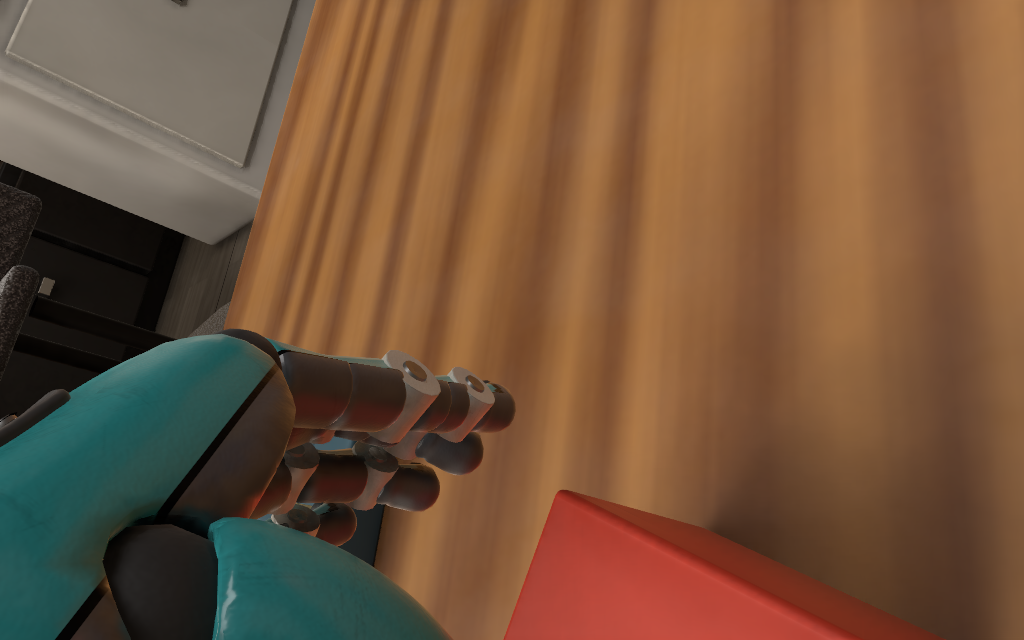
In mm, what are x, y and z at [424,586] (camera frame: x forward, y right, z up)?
(261, -31, -94)

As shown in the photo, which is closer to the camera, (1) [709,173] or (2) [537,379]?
(1) [709,173]

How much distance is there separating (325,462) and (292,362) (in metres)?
0.039

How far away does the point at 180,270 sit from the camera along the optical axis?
2.432 meters

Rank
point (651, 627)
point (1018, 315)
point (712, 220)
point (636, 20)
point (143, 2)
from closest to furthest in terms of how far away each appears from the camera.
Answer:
point (651, 627), point (1018, 315), point (712, 220), point (636, 20), point (143, 2)

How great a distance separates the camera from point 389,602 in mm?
60

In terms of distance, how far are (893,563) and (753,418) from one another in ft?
0.153

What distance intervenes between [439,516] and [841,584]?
14.6 centimetres

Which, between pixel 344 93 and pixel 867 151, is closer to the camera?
pixel 867 151

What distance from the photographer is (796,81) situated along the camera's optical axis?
21.4 centimetres

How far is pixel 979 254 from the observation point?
16.1cm

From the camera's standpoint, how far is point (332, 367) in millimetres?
97

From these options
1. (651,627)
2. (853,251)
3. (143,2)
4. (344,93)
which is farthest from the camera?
(143,2)

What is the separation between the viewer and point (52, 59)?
5.217 ft

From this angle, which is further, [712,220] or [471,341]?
[471,341]

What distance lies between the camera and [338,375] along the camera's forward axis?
9.7 centimetres

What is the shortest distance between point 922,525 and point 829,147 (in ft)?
0.330

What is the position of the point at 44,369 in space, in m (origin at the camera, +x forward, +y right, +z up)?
(2.117, -1.346, -0.142)

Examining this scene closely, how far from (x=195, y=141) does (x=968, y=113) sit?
1.865m

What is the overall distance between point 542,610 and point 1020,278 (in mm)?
120

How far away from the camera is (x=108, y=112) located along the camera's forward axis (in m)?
1.665

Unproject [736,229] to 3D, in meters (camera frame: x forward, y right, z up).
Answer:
(0.212, 0.065, 0.026)

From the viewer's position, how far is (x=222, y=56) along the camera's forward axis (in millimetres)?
1865
